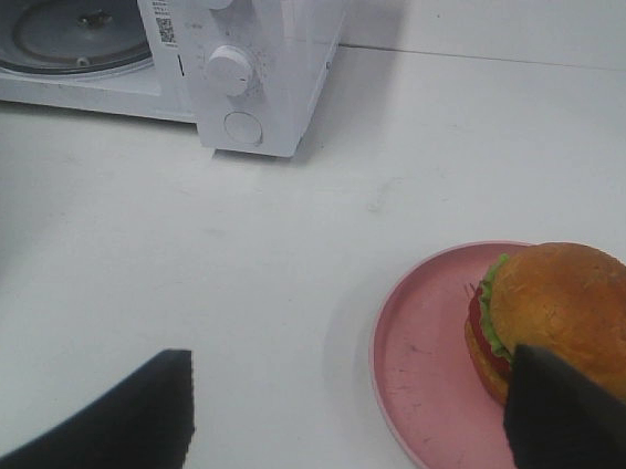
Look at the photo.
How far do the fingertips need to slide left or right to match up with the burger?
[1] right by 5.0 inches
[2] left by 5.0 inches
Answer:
1
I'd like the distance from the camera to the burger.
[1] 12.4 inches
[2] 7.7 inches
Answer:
1
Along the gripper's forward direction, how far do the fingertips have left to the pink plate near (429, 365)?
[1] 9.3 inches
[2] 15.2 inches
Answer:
1
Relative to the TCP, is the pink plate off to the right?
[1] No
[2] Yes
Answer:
2
